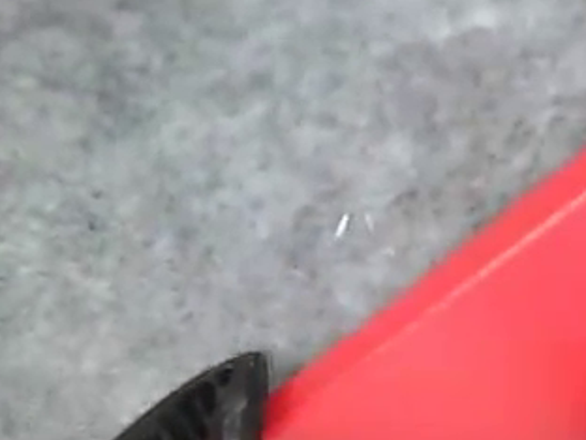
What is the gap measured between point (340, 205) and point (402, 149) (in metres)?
0.011

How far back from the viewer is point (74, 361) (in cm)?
12.3

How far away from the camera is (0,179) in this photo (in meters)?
0.111

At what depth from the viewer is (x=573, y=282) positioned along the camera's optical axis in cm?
9.8

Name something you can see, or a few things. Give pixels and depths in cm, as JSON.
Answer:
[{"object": "red triangle", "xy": [511, 401], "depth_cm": 10.6}]

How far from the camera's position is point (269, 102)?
10.2 centimetres

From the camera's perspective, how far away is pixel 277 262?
0.366 ft

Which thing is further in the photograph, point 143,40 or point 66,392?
point 66,392

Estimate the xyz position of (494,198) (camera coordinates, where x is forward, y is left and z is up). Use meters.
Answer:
(0.103, -0.025, 0.003)

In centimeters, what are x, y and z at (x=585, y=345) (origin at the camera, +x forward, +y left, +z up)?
(10.2, -3.6, -1.6)

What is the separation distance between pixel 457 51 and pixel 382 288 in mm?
33

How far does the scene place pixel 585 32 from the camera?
93 millimetres

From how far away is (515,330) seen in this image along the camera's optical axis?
0.332 ft

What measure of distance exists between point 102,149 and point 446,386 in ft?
0.171

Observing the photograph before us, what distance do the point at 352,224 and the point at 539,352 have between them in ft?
0.094

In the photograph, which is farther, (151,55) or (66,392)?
(66,392)

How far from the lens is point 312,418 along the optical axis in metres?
0.110
